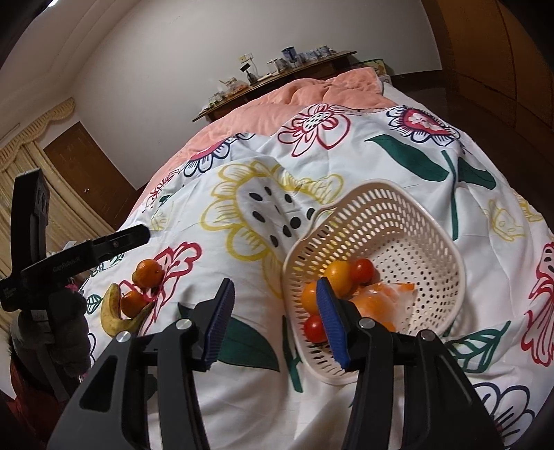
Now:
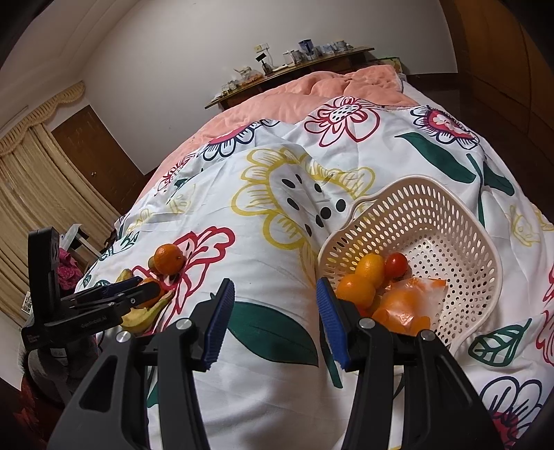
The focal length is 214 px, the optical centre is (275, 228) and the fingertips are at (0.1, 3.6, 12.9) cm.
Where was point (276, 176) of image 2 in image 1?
[244, 191]
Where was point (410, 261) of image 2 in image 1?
[378, 266]
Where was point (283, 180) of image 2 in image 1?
[251, 193]
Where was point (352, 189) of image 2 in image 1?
[320, 198]
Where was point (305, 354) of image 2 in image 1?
[264, 359]
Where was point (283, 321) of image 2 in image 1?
[240, 328]
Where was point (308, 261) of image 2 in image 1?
[272, 271]
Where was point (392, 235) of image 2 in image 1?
[358, 241]
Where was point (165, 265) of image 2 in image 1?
[146, 278]
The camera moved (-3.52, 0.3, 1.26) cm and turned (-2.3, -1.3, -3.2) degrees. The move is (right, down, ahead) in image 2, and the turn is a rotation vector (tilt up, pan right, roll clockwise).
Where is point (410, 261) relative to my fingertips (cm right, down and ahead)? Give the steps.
In image 1: (378, 266)
Lens distortion: too large to triangulate
Depth by eye ≈ 21.1 cm
Right of the camera ≈ 15.8 cm
Down from the camera ≈ 3.9 cm
From the fingertips = (right, down, depth) - fingertips = (15.8, 3.9, 21.1) - (0.1, 3.6, 12.9) = (15.7, 0.3, 8.2) cm
Between the fingers? no
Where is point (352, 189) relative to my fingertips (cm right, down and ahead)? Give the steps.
In image 1: (320, 198)
Lens distortion: too large to triangulate
Depth by eye ≈ 29.6 cm
Right of the camera ≈ 11.3 cm
Down from the camera ≈ -5.6 cm
From the fingertips = (right, down, depth) - fingertips = (11.3, -5.6, 29.6) - (0.1, 3.6, 12.9) = (11.2, -9.2, 16.7) cm
Between the fingers? no
